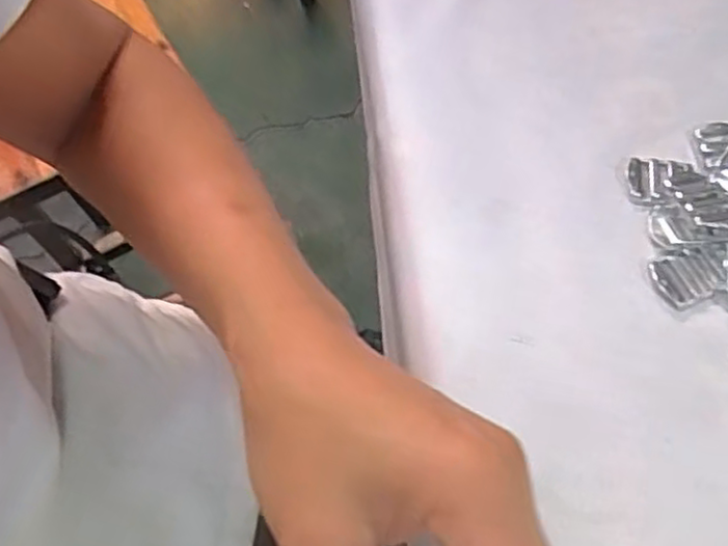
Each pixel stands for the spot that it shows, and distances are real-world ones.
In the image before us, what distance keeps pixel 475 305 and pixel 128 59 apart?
0.681 ft

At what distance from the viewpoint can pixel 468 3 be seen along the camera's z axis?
490mm

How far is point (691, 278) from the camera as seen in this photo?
14.71 inches

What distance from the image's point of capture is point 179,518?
1.115ft

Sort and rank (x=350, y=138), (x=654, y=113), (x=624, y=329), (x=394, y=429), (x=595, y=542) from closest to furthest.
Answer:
(x=394, y=429) < (x=595, y=542) < (x=624, y=329) < (x=654, y=113) < (x=350, y=138)

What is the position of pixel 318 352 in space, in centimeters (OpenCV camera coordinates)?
(-1.3, 2.2, 21.3)

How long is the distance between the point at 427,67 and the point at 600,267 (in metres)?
0.173

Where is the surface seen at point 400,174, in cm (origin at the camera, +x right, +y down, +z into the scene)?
(2.2, -5.8, 41.8)

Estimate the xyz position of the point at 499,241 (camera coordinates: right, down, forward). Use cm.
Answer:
(7.6, -1.8, 39.7)

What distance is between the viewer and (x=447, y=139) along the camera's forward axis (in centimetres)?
42.9

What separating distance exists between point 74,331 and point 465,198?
21.9 centimetres

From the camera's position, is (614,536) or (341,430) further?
(614,536)

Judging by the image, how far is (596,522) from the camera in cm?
33.0

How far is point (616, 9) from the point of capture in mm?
461

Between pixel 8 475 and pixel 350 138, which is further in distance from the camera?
pixel 350 138

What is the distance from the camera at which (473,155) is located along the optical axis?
0.425 m

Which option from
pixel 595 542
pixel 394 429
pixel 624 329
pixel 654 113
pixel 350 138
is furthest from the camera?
pixel 350 138

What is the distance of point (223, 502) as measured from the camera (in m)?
0.359

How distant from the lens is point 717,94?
420mm

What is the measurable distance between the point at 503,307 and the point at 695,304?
0.100 meters

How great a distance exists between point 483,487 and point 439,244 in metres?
0.231

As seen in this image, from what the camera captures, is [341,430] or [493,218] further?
[493,218]

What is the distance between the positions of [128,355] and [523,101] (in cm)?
27.6
